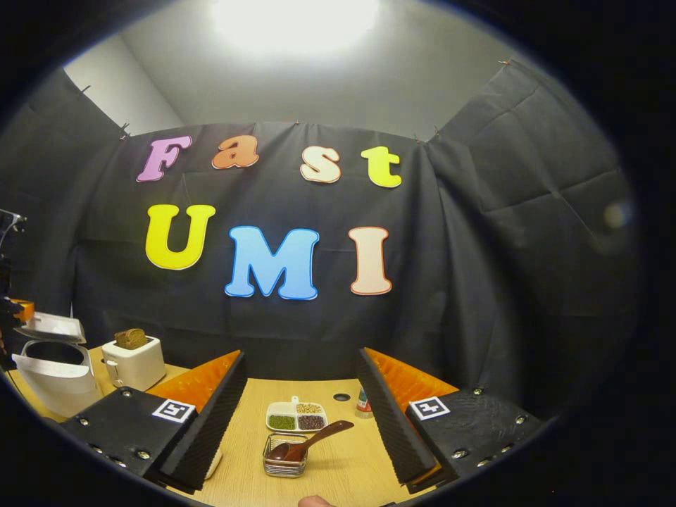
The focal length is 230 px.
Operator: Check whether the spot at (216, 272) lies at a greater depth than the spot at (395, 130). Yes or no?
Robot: No
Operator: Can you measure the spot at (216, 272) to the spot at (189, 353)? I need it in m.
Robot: 0.414m
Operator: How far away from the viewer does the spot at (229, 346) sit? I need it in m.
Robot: 0.737m
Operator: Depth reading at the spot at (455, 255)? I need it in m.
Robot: 0.804m
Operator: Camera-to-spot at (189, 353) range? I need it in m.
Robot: 0.685m
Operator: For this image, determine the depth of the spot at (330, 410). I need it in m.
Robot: 0.501m
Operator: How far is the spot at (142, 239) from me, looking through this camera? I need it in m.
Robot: 0.720m
